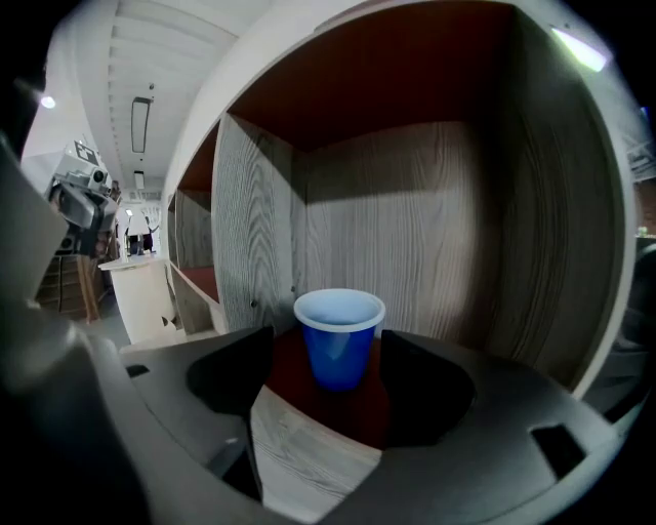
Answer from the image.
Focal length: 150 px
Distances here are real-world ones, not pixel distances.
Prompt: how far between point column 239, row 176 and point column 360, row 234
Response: 0.15 m

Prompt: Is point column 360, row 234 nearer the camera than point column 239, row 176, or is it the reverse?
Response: point column 239, row 176

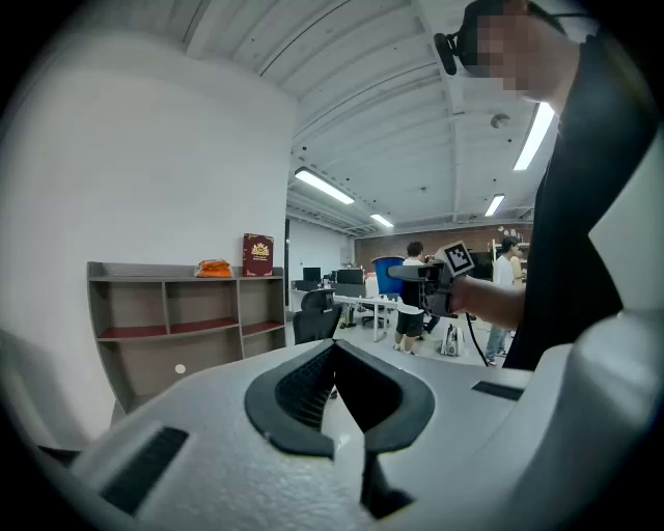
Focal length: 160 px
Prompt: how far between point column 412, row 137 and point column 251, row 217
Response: 2.07 m

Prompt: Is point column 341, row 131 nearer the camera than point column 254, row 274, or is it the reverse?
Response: point column 254, row 274

